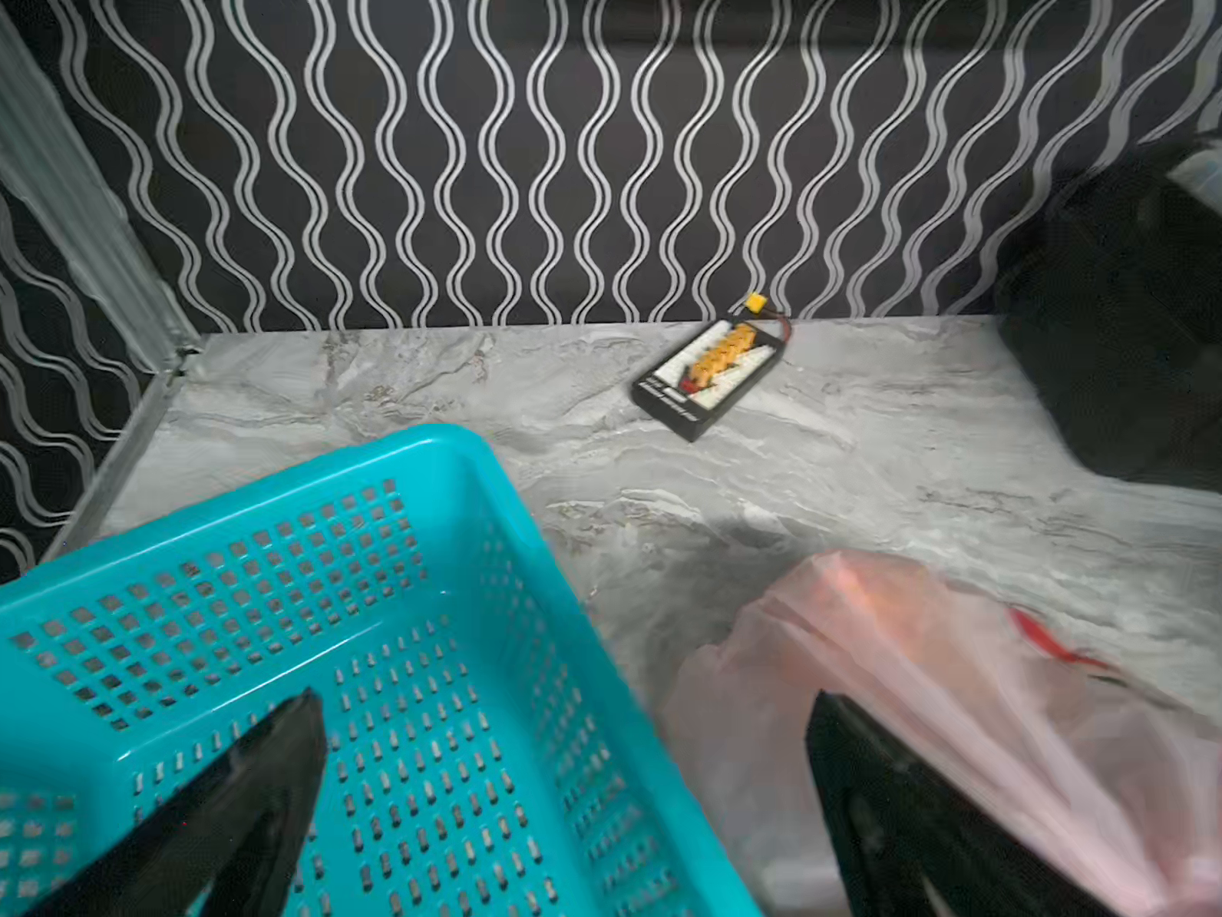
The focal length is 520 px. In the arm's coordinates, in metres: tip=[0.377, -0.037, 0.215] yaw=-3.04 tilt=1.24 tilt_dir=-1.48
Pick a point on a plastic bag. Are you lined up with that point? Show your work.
Plastic bag: pixel (1175, 820)
Going straight down, the gripper lands at: (553, 876)
Offset right in the picture ~ 0.176 m
Offset up in the picture ~ -0.001 m
Picture right, in the arm's axes = (cos(yaw), sin(yaw)) = (cos(-3.04), sin(-3.04)) = (-0.995, -0.101)
Picture up, in the arm's axes = (-sin(yaw), cos(yaw)) = (0.101, -0.995)
Move = offset right * picture right + offset up * picture up = 0.176 * (-0.995, -0.101) + (-0.001) * (0.101, -0.995) = (-0.175, -0.017) m
New position = tip + move = (0.377, -0.037) + (-0.175, -0.017) = (0.202, -0.054) m
Length of the move = sqrt((-0.175)**2 + (-0.017)**2) = 0.176 m
Lined up (within 0.02 m)? 0.176 >= 0.02, so no
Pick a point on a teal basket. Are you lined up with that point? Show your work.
Teal basket: pixel (367, 580)
Going straight down, the gripper lands at: (553, 876)
Offset right in the picture ~ -0.109 m
Offset up in the picture ~ 0.121 m
Picture right, in the arm's axes = (cos(yaw), sin(yaw)) = (cos(-3.04), sin(-3.04)) = (-0.995, -0.101)
Picture up, in the arm's axes = (-sin(yaw), cos(yaw)) = (0.101, -0.995)
Move = offset right * picture right + offset up * picture up = -0.109 * (-0.995, -0.101) + 0.121 * (0.101, -0.995) = (0.121, -0.109) m
New position = tip + move = (0.377, -0.037) + (0.121, -0.109) = (0.498, -0.146) m
Length of the move = sqrt(0.121**2 + (-0.109)**2) = 0.163 m
Lined up (within 0.02 m)? 0.163 >= 0.02, so no
